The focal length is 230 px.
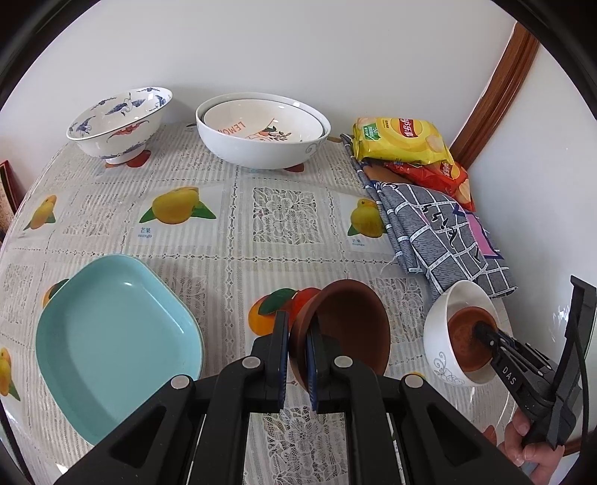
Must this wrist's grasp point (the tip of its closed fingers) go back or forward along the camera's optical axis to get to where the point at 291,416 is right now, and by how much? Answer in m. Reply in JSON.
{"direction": "forward", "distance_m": 0.026}

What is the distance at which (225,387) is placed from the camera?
0.06 m

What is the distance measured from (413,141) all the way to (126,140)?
435 mm

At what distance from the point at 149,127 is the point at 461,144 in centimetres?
69.0

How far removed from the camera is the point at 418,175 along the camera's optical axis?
35.9 cm

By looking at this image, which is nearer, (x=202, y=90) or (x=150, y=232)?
(x=150, y=232)

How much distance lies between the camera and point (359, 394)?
0.06 metres

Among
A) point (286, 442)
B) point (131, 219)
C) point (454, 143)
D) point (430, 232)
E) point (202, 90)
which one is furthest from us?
point (454, 143)

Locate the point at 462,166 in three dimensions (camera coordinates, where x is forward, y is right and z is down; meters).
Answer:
(0.471, 0.465, -0.259)

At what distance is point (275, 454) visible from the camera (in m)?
0.14

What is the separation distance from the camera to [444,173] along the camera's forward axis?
1.139ft

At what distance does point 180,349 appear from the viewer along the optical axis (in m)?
0.15

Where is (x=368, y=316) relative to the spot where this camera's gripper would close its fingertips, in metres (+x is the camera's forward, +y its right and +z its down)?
(0.003, 0.046, 0.000)

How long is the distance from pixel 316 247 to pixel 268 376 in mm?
190

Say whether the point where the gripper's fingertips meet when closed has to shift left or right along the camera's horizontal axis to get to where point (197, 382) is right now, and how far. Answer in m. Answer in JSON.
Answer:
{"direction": "left", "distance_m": 0.035}

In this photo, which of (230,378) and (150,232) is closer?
(230,378)

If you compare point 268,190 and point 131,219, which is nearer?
point 131,219

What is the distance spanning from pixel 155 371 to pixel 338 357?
0.15m

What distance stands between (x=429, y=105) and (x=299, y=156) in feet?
1.30

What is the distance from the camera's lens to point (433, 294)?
23.0 cm

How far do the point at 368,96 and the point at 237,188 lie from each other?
343 millimetres

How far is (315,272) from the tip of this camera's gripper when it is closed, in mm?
110

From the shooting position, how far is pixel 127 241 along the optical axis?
0.20 metres

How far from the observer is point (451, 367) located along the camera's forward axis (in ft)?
0.51

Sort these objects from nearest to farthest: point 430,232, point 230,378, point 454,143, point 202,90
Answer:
1. point 230,378
2. point 430,232
3. point 202,90
4. point 454,143

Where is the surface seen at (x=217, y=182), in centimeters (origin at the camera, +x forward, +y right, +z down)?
(26.5, -9.7, -9.6)

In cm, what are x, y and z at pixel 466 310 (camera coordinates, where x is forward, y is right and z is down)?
(19.1, 18.3, 5.5)
